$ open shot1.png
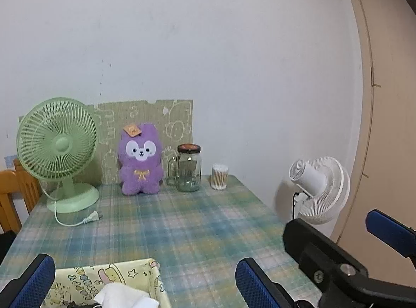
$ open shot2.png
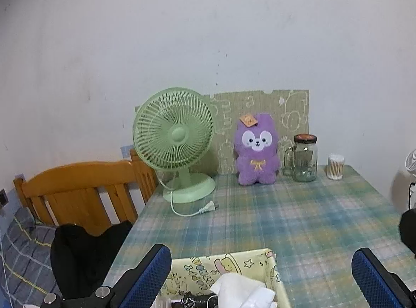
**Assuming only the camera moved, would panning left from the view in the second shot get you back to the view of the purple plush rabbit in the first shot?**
no

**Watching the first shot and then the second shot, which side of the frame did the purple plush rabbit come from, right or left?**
left

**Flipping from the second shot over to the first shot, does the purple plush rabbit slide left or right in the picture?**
left

